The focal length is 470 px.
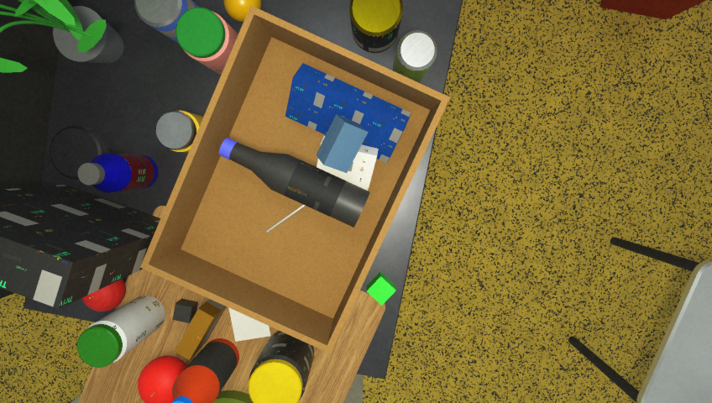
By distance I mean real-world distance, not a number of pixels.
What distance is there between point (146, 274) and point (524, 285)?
129.9 centimetres

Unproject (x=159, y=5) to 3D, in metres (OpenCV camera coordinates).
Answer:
(-0.268, -0.268, 0.646)

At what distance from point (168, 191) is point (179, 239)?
88mm

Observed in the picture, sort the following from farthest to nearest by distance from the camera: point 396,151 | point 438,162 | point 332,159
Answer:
1. point 438,162
2. point 396,151
3. point 332,159

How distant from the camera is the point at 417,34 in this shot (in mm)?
628

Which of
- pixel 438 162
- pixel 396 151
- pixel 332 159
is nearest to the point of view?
pixel 332 159

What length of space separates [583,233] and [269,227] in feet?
4.20

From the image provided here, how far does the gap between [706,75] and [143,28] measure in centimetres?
174.5

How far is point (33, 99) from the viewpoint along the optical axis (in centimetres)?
84.5

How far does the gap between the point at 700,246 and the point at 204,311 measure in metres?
1.70

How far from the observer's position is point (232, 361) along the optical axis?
77.5cm

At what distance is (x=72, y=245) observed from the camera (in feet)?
1.80

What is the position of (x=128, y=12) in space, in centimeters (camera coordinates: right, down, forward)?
(-36.9, -30.7, 76.7)

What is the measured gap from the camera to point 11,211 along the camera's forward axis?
58.5cm

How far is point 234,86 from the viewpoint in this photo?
698mm

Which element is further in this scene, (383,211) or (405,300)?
(405,300)

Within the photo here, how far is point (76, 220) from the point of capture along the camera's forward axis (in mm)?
637

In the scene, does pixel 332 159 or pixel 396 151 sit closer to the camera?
pixel 332 159

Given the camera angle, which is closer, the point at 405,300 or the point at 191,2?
the point at 191,2

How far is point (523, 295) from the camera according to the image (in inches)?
65.91

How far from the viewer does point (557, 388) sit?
1.70 metres

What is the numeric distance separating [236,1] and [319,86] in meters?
0.18

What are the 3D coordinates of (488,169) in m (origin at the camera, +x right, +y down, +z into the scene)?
(0.459, -0.112, 1.641)
